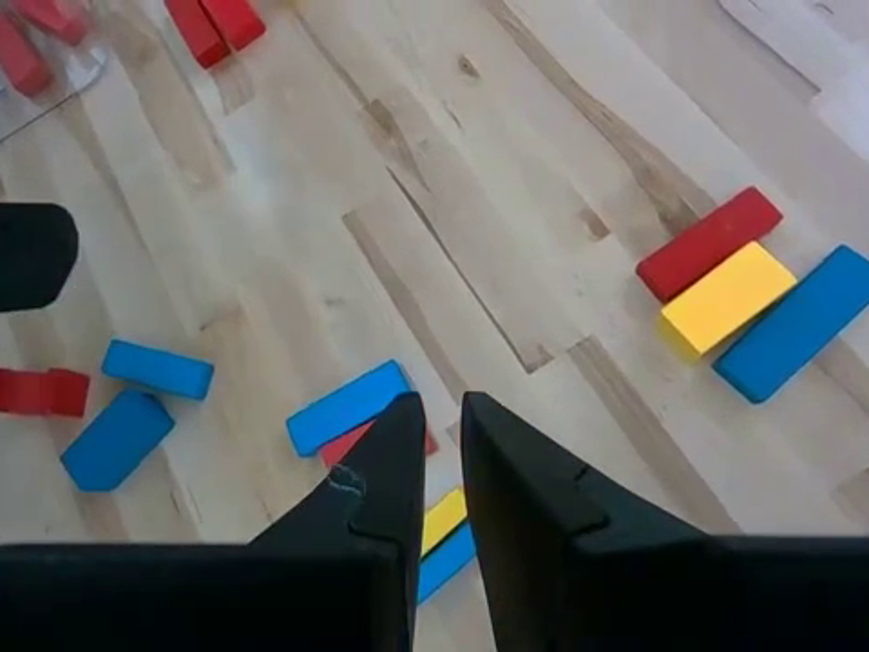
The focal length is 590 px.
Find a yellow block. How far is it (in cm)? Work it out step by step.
Location: (748, 281)
Edge pixels: (672, 340), (776, 261)
Apparent span = sqrt((776 - 672)**2 + (340 - 261)**2) = 131 px
Actual span ~ 6.4 cm
Distance from the camera = focal length * actual span / apparent span = 590 * 6.4 / 131 = 28.8 cm
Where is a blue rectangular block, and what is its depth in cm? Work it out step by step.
Location: (357, 401)
Edge pixels: (292, 441), (404, 373)
Apparent span = sqrt((404 - 292)**2 + (441 - 373)**2) = 131 px
Actual span ~ 7.7 cm
Distance from the camera = focal length * actual span / apparent span = 590 * 7.7 / 131 = 34.7 cm
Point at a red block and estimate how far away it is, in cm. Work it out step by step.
Location: (748, 216)
Edge pixels: (647, 285), (768, 202)
Apparent span = sqrt((768 - 647)**2 + (285 - 202)**2) = 147 px
Actual span ~ 7.8 cm
Distance from the camera = focal length * actual span / apparent span = 590 * 7.8 / 147 = 31.3 cm
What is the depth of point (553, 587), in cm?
6.4
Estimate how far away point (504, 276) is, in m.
0.357
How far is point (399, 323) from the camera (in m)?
0.365
